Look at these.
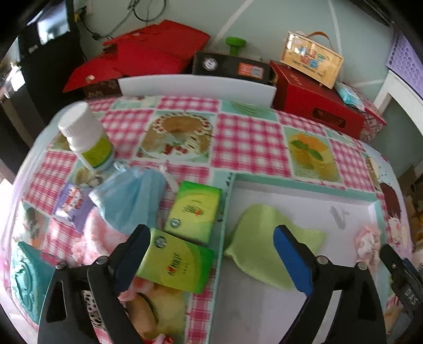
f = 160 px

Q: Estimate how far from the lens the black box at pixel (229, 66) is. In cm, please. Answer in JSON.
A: {"answer_cm": 29.4}
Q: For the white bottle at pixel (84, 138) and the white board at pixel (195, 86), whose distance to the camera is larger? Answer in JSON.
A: {"answer": "white board"}
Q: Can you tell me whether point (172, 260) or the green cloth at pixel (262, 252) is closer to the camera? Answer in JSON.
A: {"answer": "point (172, 260)"}
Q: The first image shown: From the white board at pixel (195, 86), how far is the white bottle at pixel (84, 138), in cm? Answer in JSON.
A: {"answer_cm": 27.3}
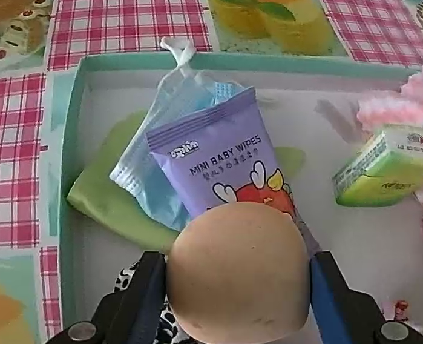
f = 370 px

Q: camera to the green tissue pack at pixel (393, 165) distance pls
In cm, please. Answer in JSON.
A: {"answer_cm": 17.4}
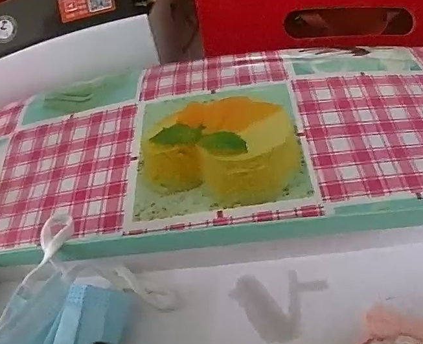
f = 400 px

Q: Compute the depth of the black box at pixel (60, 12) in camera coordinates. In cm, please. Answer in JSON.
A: {"answer_cm": 37.3}
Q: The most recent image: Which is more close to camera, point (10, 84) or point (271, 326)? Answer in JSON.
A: {"answer": "point (271, 326)"}
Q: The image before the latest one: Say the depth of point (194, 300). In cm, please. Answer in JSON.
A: {"answer_cm": 11.1}
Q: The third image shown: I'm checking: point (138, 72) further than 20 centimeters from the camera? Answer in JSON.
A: {"answer": true}
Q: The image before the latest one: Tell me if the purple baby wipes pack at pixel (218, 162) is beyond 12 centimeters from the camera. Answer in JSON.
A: {"answer": true}
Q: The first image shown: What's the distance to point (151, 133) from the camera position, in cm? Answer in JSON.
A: {"answer_cm": 25.3}
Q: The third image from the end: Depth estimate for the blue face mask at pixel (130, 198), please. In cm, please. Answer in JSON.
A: {"answer_cm": 15.1}
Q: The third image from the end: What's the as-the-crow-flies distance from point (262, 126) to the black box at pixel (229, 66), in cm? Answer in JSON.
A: {"answer_cm": 16.6}
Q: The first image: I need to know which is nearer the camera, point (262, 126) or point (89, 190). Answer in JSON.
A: {"answer": "point (89, 190)"}
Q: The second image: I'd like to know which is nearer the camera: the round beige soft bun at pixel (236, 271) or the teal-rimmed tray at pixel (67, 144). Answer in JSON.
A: {"answer": "round beige soft bun"}
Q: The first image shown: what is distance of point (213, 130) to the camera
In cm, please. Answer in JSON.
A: {"answer_cm": 26.1}
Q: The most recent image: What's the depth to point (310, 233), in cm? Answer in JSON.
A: {"answer_cm": 19.6}
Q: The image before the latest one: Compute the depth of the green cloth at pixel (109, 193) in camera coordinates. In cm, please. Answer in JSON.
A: {"answer_cm": 17.9}
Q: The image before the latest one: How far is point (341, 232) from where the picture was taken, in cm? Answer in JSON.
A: {"answer_cm": 21.3}
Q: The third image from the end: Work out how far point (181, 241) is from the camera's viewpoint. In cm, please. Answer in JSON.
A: {"answer_cm": 13.6}
